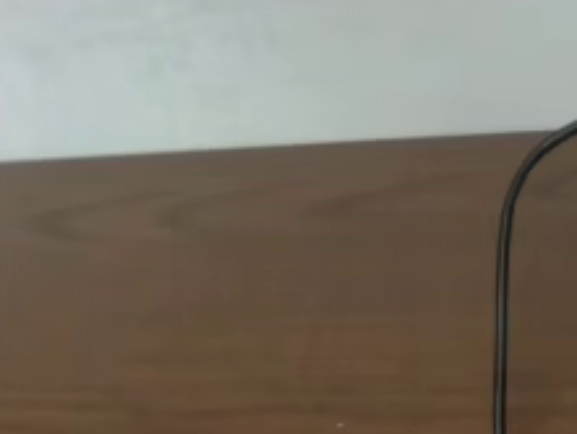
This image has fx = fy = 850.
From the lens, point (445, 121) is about 612 mm away.
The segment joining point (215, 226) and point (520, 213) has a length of 189 mm.
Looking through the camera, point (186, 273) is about 500 mm away.
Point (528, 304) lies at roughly 404 mm from the camera.
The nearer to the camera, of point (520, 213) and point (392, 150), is point (520, 213).
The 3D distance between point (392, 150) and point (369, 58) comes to 66 mm.
